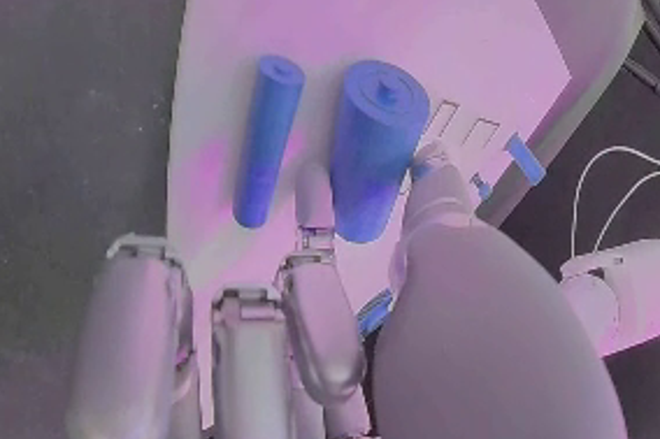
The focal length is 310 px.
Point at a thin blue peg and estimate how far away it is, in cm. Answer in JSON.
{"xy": [266, 135], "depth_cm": 8.7}
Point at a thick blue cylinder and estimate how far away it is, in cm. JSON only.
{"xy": [377, 152], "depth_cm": 10.7}
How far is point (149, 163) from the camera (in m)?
0.09
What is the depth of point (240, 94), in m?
0.09
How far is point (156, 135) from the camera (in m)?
0.08
